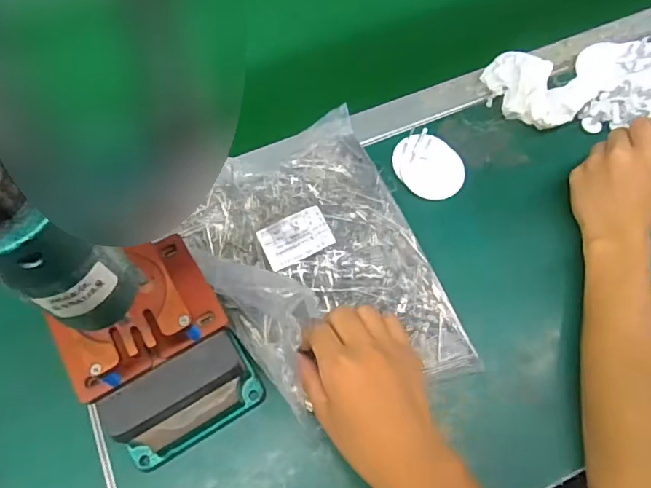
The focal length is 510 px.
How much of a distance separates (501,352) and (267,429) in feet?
0.688

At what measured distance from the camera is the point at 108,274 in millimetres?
240

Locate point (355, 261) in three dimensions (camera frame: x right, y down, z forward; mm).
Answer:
(26, 15, 445)

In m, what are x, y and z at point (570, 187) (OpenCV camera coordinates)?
(0.230, -0.053, 0.482)

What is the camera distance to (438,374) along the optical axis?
1.390 feet

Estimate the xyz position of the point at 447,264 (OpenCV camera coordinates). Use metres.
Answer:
(0.116, 0.020, 0.488)

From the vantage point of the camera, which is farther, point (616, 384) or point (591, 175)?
point (591, 175)

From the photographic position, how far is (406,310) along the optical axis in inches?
16.90

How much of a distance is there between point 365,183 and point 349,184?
0.015m

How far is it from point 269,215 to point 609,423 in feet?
1.043

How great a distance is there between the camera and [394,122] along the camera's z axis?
543 millimetres

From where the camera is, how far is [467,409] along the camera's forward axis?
16.45 inches

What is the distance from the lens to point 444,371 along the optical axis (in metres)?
0.425

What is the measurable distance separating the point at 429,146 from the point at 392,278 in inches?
5.96

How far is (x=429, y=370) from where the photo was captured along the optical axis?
42.3 cm

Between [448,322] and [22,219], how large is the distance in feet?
1.105

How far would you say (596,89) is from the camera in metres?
0.525

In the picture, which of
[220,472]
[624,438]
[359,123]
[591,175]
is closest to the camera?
[624,438]

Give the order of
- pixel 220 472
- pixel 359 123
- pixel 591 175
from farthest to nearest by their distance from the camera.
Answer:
1. pixel 359 123
2. pixel 591 175
3. pixel 220 472

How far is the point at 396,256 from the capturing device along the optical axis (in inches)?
17.64

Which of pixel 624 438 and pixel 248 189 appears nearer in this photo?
pixel 624 438

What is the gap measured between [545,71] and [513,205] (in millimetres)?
148

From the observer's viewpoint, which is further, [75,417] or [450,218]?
[450,218]
